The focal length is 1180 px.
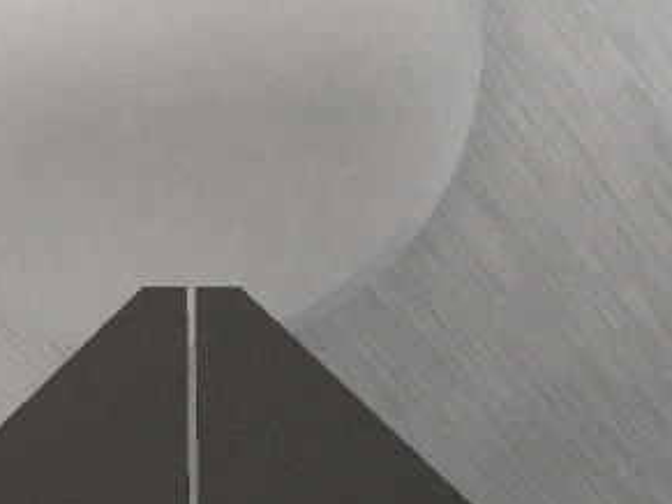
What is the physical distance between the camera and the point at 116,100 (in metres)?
0.150

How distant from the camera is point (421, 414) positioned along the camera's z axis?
0.211m

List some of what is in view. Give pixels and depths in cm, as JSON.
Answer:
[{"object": "can", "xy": [160, 31], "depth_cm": 14.8}]

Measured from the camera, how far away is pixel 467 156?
196mm

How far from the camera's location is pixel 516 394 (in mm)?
212
